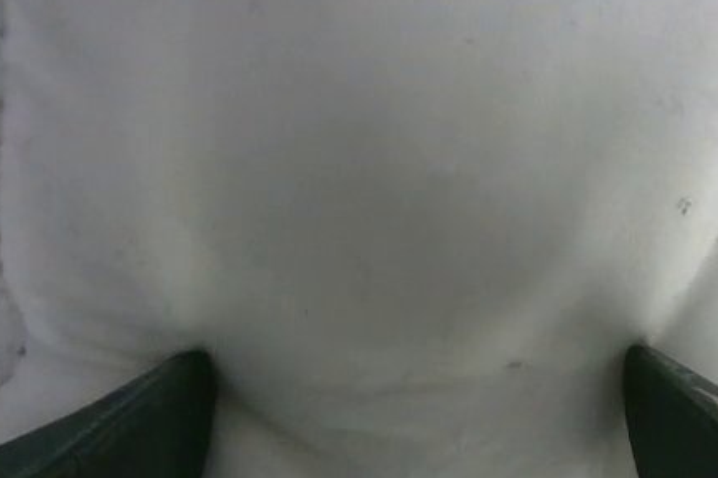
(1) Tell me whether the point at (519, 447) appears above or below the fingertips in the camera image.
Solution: below
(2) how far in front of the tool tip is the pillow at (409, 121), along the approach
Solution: about 2.5 cm
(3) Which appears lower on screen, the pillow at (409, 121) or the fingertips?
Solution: the fingertips
